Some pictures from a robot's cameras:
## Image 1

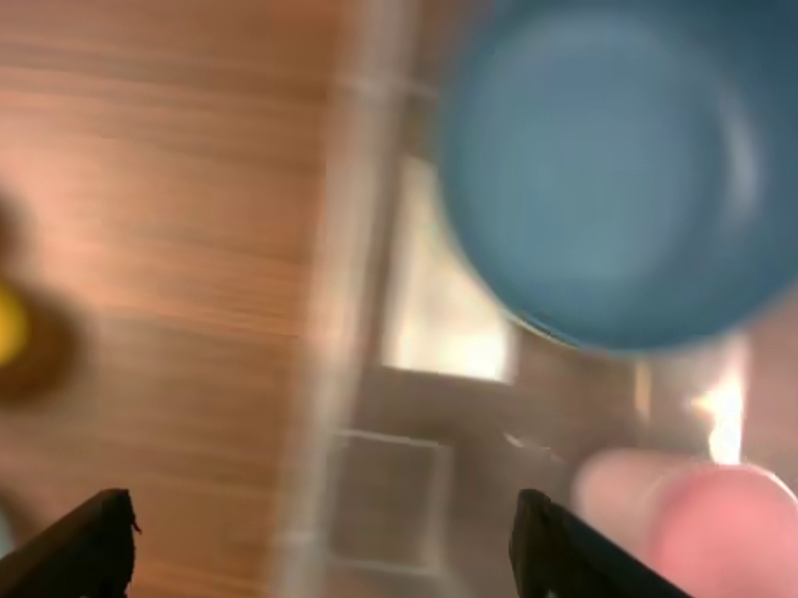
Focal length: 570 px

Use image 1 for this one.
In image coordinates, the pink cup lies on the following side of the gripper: right.
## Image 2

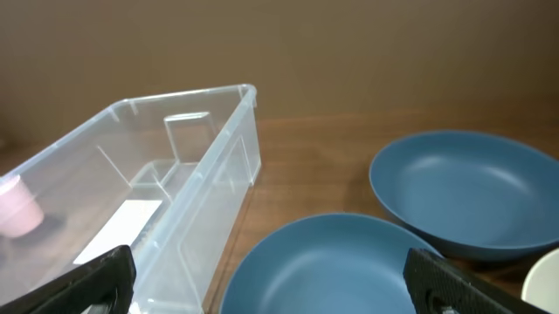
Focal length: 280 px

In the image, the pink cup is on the left.
